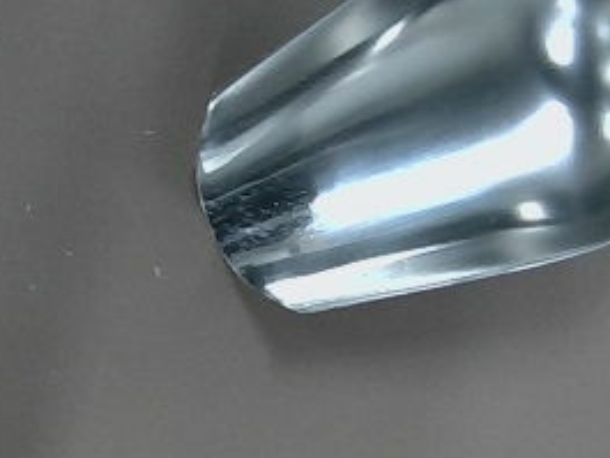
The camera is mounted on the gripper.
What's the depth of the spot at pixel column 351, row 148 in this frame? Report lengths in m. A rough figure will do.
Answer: 0.31 metres from the camera.
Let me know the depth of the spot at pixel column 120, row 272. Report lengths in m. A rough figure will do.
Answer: The spot at pixel column 120, row 272 sits about 0.32 metres away.
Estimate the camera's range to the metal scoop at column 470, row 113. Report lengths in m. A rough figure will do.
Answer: Its depth is about 0.31 metres.
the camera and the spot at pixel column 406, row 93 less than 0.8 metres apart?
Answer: Yes.
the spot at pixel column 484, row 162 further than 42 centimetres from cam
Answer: No.
